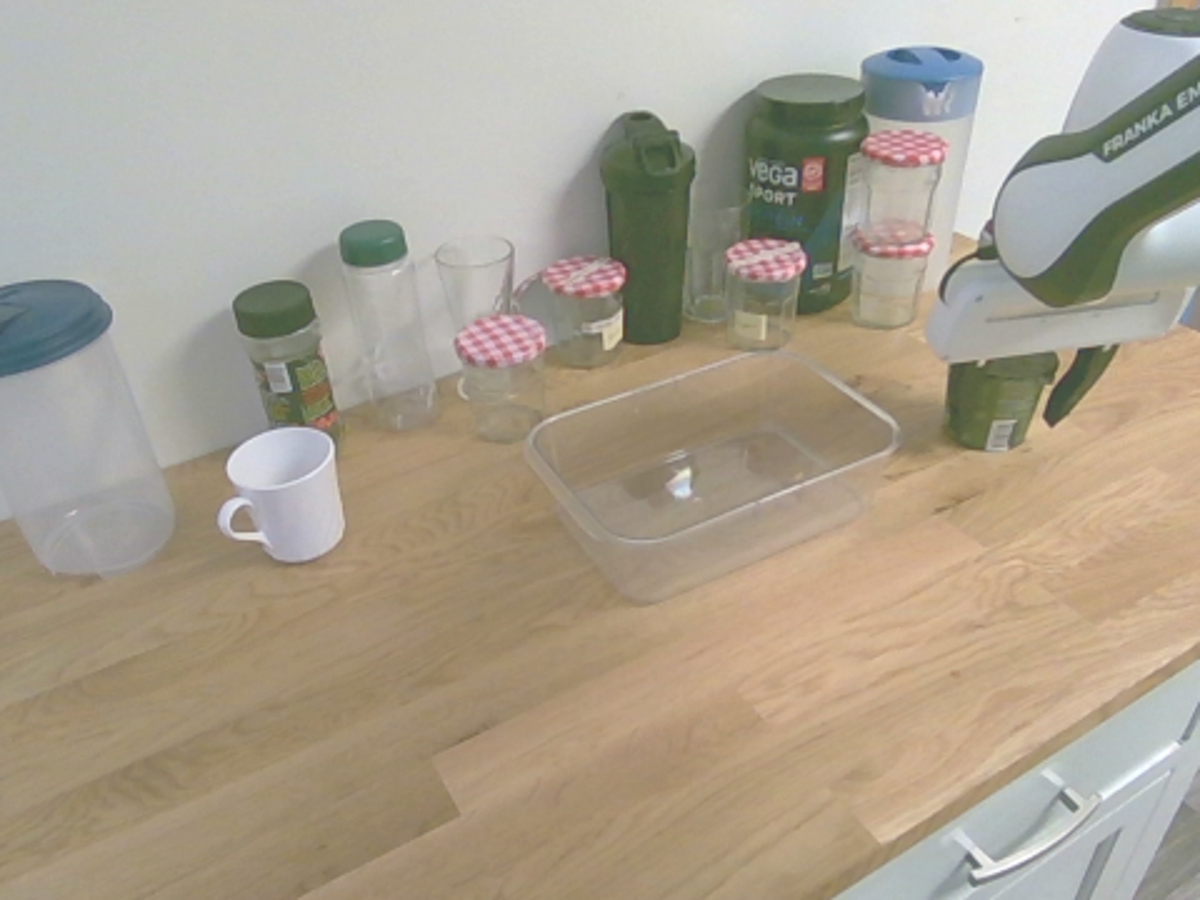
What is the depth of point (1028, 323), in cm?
73.9
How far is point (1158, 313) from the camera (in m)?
0.751
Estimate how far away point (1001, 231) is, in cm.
58.7
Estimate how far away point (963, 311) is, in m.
0.719
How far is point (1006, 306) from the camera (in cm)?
72.5
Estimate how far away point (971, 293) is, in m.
0.709
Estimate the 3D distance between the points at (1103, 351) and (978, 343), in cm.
12.2
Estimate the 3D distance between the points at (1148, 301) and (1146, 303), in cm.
0.3
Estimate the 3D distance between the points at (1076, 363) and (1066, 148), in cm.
31.2
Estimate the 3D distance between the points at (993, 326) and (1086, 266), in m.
0.193
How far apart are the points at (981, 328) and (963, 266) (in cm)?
5.5
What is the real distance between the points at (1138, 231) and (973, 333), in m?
0.218
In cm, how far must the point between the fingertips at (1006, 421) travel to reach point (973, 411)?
5.4
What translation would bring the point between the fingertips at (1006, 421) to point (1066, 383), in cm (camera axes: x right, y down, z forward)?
4.0, -3.0, -2.5
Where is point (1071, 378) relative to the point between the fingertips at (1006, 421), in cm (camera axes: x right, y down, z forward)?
4.0, -3.4, -3.3
